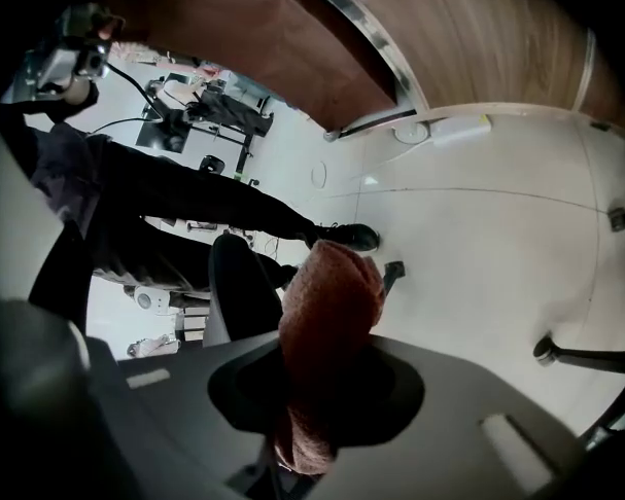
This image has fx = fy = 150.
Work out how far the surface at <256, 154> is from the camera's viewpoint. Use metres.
2.39
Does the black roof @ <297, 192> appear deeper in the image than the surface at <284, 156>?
Not in the image.
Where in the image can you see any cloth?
<330, 291>
